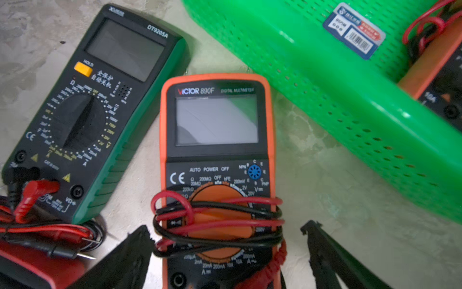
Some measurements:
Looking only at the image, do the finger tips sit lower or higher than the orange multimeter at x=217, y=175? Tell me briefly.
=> In the image, the finger tips appear lower than the orange multimeter at x=217, y=175.
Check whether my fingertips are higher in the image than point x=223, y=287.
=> yes
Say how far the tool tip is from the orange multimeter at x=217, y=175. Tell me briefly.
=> roughly 3.4 cm
